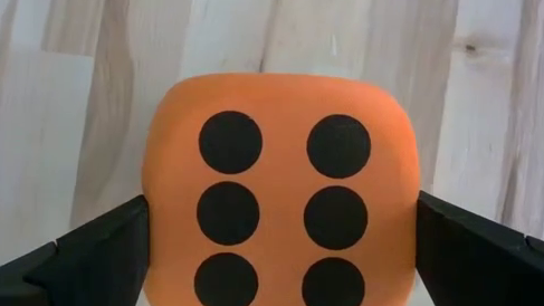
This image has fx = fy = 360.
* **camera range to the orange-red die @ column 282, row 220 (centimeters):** 9.9
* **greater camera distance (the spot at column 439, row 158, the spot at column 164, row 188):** spot at column 439, row 158
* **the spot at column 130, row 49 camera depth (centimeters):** 17.9
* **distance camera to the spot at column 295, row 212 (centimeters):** 9.9
